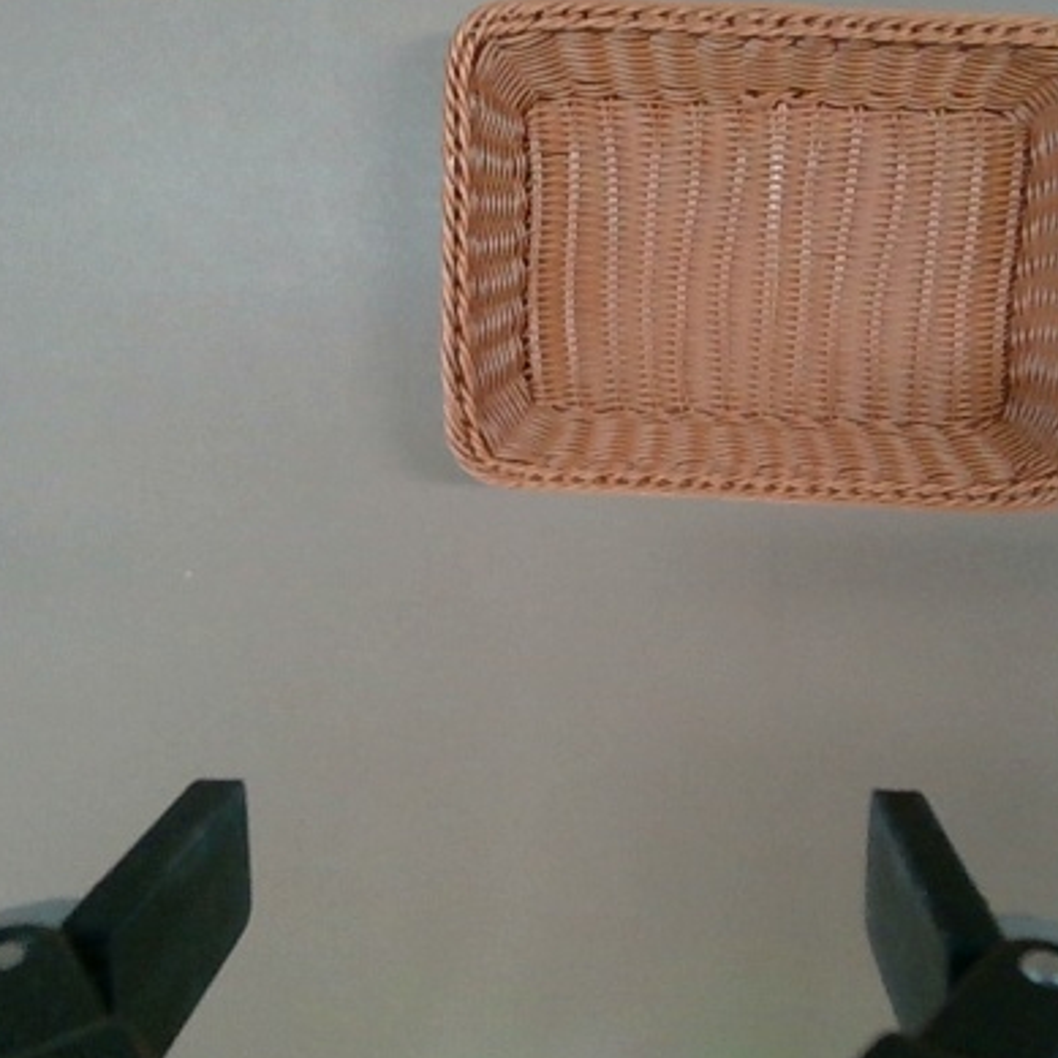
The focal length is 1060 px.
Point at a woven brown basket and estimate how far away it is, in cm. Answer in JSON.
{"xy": [795, 254], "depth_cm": 58.9}
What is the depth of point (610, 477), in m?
0.55
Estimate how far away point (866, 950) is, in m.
0.66
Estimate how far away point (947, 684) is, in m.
0.63
